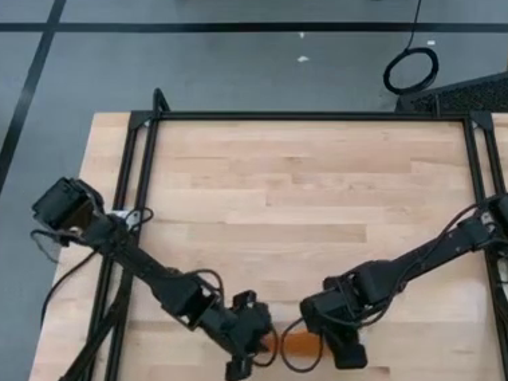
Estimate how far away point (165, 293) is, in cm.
71.9
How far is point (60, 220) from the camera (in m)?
0.666
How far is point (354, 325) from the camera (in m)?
0.807
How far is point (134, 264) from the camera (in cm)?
68.9
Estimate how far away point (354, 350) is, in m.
0.795
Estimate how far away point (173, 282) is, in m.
0.726
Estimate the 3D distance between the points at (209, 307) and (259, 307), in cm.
11.3
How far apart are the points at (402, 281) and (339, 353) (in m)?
0.209
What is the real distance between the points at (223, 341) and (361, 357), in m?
0.260
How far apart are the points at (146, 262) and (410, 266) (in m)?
0.430
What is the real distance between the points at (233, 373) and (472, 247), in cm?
47.8
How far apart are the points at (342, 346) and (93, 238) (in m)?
0.475
